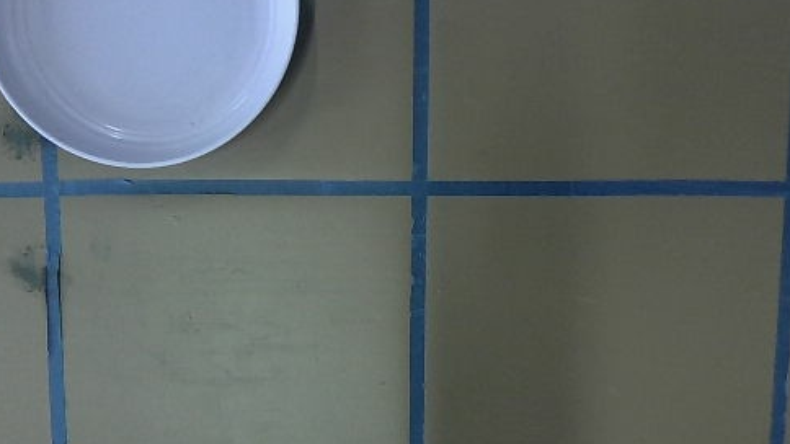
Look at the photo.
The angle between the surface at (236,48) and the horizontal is 4°.
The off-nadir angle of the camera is 3°.
